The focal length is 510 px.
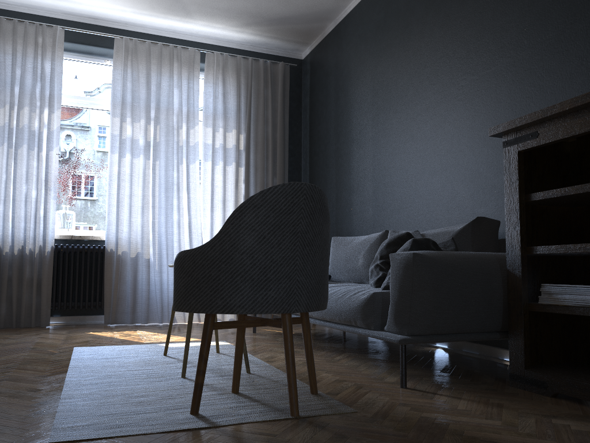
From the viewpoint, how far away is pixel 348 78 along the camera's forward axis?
478cm

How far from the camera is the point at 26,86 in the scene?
4.66m

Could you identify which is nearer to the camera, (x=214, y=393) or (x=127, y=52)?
(x=214, y=393)

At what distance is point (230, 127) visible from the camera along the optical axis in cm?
530

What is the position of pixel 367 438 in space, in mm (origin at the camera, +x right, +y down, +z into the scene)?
(217, 628, 1536)

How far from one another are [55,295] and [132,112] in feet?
6.11

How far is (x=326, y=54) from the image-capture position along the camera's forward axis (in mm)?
5272

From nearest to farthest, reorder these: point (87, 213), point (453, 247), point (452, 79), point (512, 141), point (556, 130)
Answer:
point (556, 130)
point (512, 141)
point (453, 247)
point (452, 79)
point (87, 213)

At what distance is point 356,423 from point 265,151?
13.2ft

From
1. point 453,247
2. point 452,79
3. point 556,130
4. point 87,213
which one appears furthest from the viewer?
point 87,213

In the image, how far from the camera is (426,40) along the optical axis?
3.66 metres

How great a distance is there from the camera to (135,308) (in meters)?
4.84

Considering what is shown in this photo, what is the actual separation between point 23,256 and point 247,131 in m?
2.44

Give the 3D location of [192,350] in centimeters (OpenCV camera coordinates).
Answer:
(-65, 76, 323)

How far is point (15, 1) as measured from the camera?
476cm

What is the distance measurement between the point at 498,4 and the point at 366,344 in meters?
2.31

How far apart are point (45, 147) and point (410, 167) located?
329 centimetres

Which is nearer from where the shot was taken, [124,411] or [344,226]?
[124,411]

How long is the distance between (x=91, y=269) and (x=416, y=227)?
311cm

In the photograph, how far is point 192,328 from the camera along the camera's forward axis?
178 inches

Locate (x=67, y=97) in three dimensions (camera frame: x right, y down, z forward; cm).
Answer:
(-228, -133, 512)

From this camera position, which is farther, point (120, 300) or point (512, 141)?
point (120, 300)

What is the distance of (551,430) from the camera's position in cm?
163
